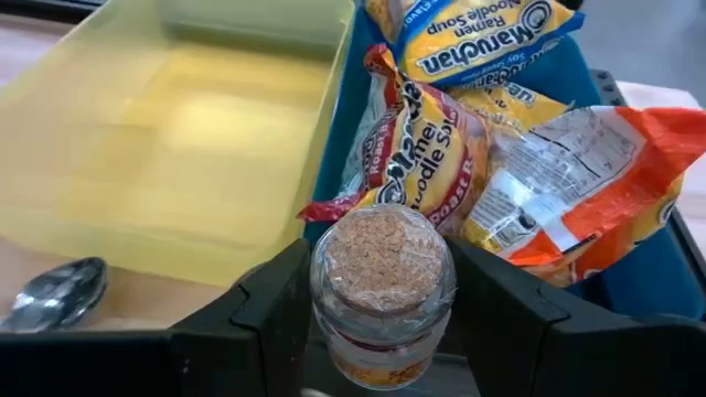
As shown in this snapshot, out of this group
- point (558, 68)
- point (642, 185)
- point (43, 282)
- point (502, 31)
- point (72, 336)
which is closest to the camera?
point (72, 336)

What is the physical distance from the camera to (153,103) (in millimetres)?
307

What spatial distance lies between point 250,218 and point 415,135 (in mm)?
131

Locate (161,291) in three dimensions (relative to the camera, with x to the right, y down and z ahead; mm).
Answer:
(-112, 56, 212)

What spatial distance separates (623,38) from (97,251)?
114.62 inches

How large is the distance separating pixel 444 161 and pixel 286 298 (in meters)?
0.13

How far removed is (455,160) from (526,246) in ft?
0.20

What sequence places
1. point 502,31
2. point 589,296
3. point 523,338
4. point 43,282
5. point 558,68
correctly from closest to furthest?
1. point 523,338
2. point 43,282
3. point 589,296
4. point 502,31
5. point 558,68

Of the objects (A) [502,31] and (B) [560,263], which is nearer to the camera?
(B) [560,263]

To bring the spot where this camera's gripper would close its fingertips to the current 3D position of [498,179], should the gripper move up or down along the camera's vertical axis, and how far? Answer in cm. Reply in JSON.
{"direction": "up", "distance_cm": 2.7}

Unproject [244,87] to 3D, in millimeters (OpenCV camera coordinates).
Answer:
(-98, -100, 329)

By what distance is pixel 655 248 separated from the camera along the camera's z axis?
0.613ft

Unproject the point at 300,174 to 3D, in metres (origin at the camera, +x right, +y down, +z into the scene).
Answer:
(-0.026, -0.011, 0.184)

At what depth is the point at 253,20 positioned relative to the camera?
32.7cm

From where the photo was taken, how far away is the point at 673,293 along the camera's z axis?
0.17 metres

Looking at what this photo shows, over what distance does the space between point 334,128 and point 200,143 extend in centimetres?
12.9

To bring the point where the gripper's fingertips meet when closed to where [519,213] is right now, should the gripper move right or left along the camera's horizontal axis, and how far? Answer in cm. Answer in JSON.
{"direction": "right", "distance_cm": 5.8}

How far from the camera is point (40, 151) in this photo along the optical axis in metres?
0.23

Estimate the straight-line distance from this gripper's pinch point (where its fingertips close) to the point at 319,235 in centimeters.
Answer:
6.7

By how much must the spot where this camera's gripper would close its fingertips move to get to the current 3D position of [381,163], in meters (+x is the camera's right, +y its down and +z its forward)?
(0.003, -0.034, 0.059)

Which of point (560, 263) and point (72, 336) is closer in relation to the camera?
point (72, 336)

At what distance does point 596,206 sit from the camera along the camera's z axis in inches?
5.34

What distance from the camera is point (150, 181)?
10.20 inches

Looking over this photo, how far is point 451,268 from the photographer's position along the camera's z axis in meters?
0.09

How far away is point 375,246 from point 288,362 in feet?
0.11

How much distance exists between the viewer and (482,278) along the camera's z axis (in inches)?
3.39

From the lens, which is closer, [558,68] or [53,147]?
[53,147]
